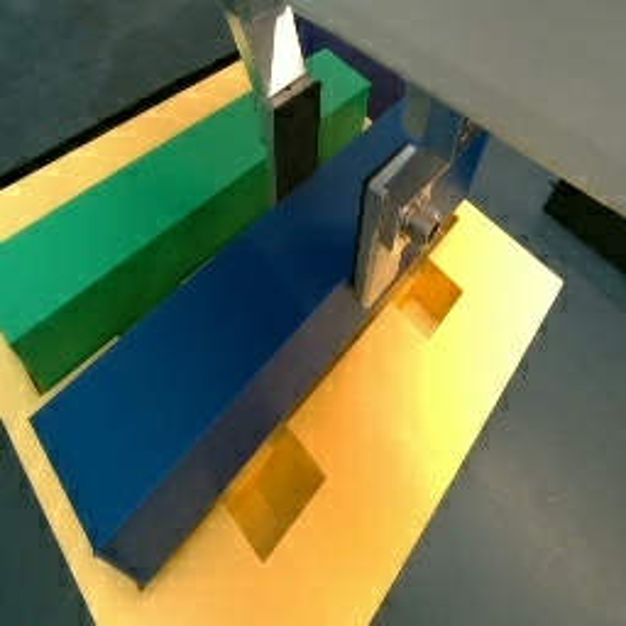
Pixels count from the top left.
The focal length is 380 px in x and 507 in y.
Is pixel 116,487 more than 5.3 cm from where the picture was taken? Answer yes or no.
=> Yes.
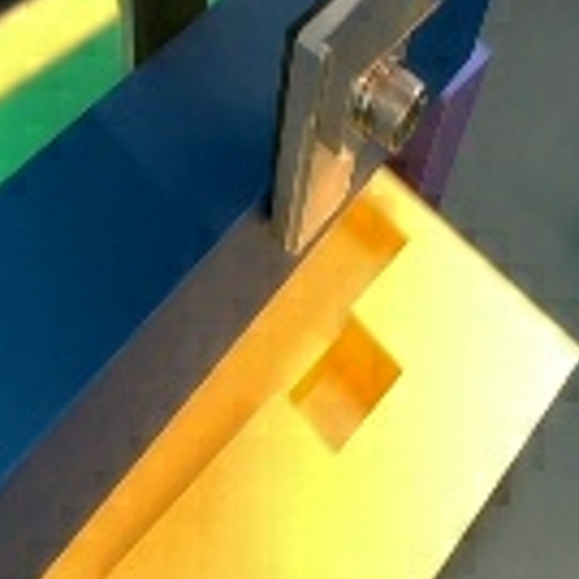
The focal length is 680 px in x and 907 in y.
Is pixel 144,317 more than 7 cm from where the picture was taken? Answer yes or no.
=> Yes.
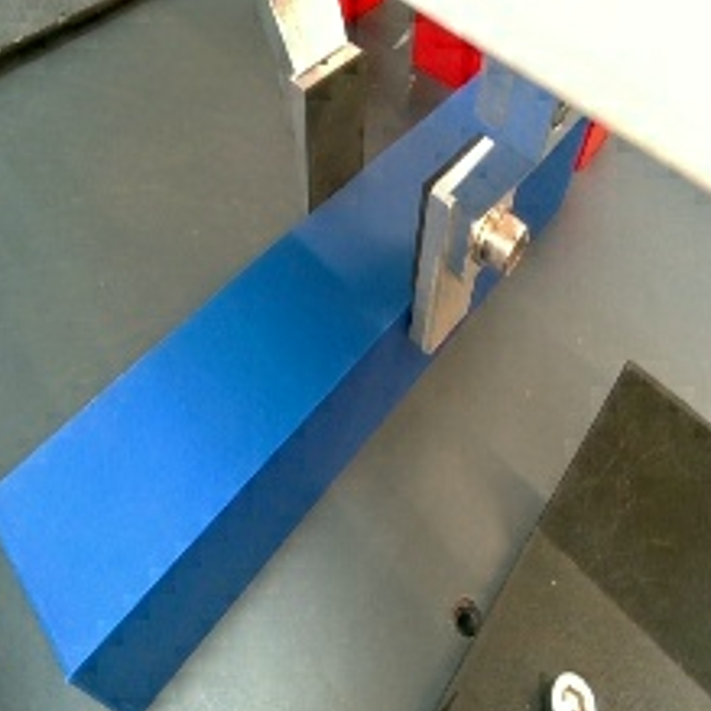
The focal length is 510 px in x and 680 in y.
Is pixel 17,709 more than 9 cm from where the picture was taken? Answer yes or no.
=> Yes.
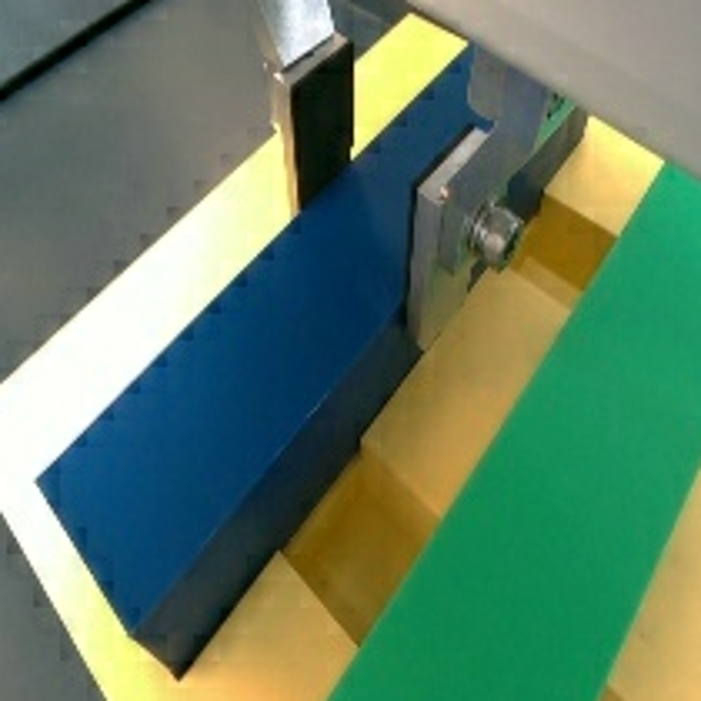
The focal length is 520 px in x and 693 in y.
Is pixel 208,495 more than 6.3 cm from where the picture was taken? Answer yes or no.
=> Yes.
